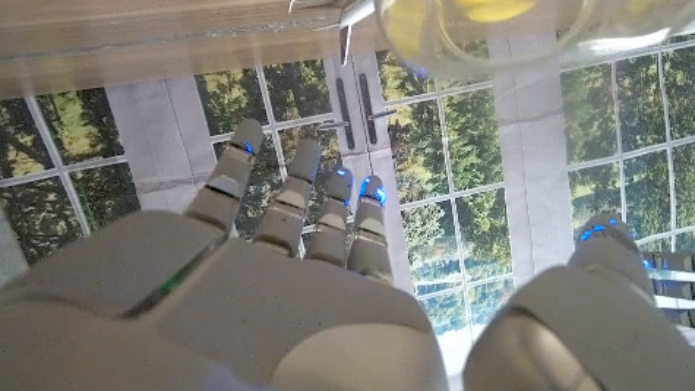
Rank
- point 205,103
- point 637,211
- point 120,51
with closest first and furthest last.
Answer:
point 120,51 < point 205,103 < point 637,211

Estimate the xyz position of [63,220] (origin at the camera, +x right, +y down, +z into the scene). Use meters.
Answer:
(-0.522, 0.041, 0.664)

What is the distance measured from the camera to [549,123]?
65.4 centimetres

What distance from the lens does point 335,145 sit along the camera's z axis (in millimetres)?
645

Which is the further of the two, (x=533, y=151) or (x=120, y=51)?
(x=533, y=151)

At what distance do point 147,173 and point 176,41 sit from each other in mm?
354

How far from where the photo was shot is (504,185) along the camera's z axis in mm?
674

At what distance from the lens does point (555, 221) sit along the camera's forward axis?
69.3 centimetres

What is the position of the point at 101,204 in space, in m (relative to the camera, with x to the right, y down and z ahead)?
(-0.453, 0.013, 0.658)

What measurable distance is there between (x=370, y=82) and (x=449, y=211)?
0.295 m

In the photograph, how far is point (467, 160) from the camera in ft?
2.168

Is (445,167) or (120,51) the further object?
(445,167)

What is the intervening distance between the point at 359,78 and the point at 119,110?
0.432 m

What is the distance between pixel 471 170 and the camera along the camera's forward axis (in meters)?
0.665

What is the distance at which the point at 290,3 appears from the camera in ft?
0.965

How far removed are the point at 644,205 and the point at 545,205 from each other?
0.252m

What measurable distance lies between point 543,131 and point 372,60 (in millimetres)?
387

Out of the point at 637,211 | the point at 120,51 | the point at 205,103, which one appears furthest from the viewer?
the point at 637,211

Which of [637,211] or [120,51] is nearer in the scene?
[120,51]

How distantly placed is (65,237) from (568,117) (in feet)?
3.354

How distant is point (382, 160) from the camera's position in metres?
0.653

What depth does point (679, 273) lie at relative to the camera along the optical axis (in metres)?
0.293

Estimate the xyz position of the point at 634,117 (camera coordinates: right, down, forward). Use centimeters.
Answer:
(63.4, -15.9, 66.2)
